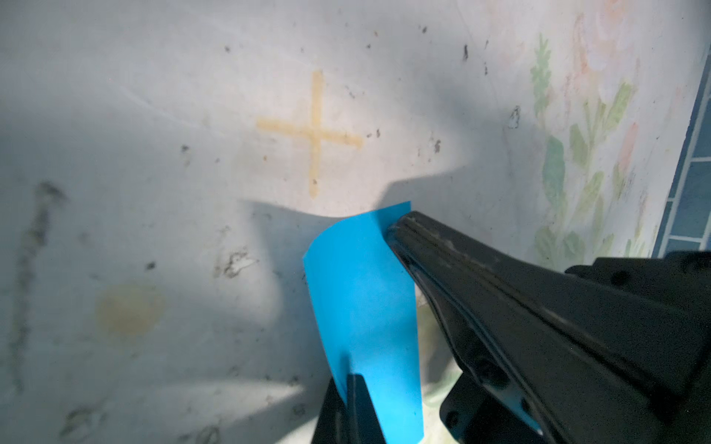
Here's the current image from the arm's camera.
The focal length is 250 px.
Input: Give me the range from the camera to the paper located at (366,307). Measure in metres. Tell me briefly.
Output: The estimated depth of the paper located at (366,307) from the camera is 0.092 metres.
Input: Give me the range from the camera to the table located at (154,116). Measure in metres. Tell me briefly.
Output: The estimated depth of the table located at (154,116) from the camera is 0.054 metres.
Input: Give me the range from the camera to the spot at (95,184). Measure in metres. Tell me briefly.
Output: The estimated depth of the spot at (95,184) from the camera is 0.051 metres.
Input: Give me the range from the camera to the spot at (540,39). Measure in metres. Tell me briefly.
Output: The estimated depth of the spot at (540,39) from the camera is 0.127 metres.
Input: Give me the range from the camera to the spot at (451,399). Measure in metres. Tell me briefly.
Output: The estimated depth of the spot at (451,399) from the camera is 0.107 metres.
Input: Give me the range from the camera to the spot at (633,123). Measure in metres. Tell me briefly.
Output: The estimated depth of the spot at (633,123) from the camera is 0.234 metres.
